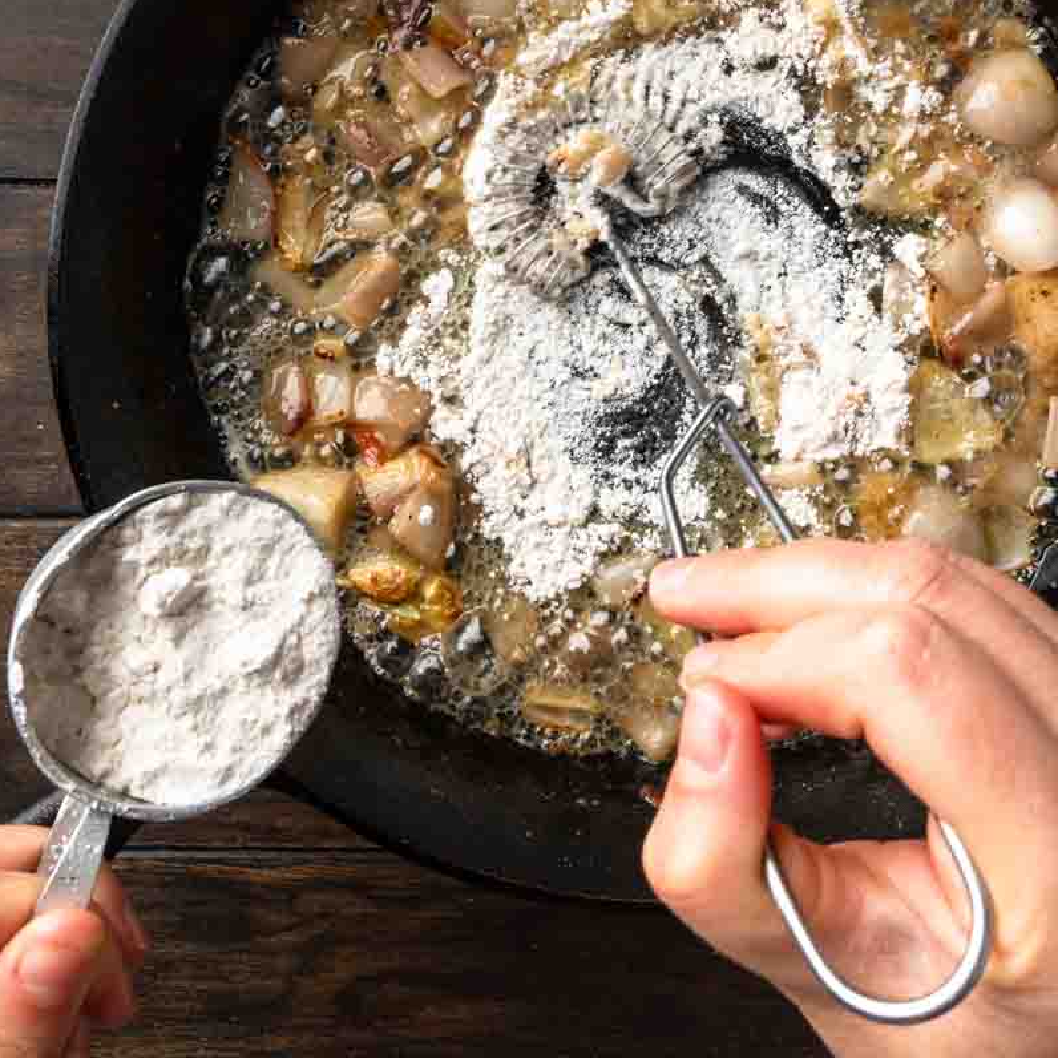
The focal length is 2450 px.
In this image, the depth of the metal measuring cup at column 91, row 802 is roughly 51.7 cm.
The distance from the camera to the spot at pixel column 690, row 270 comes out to 61.5 cm.
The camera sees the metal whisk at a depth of 57.1 cm.
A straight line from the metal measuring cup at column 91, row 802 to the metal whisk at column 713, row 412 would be 16.4 cm long.
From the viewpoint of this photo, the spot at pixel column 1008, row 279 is 61.6 cm away.
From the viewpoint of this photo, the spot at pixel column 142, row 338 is 60.0 cm away.
